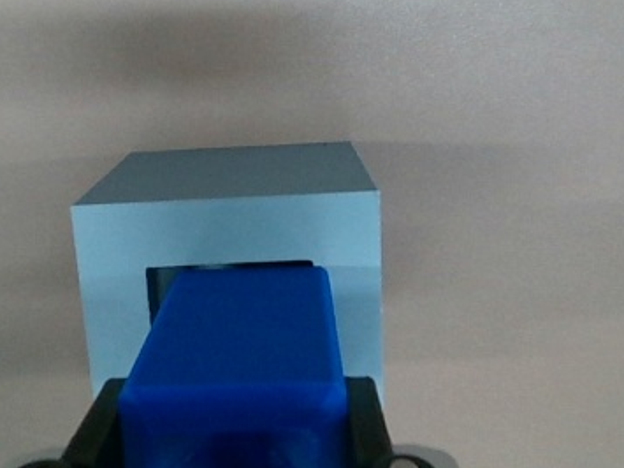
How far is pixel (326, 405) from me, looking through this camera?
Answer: 13.3 centimeters
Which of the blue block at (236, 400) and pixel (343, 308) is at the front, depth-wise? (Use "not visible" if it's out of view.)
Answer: the blue block at (236, 400)
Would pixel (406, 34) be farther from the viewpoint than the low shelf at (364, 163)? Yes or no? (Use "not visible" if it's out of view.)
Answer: not visible
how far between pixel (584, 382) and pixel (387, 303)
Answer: 9.6 centimeters
